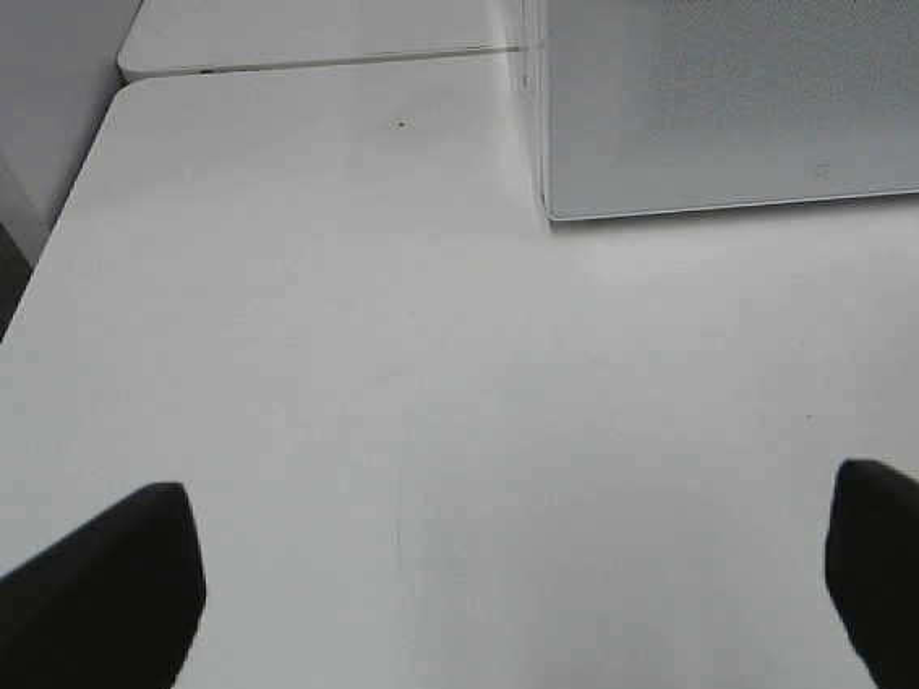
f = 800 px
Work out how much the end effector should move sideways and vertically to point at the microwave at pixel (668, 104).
right: 9.3 centimeters, up: 4.2 centimeters
